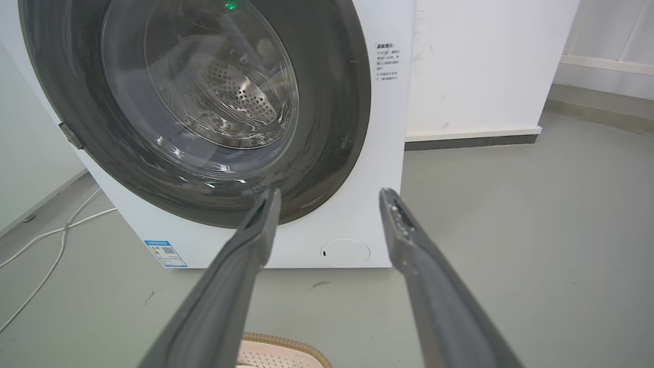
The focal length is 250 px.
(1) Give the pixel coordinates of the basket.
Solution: [279, 351]
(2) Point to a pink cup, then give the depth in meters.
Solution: I can't tell, because I don't see any pink cup.
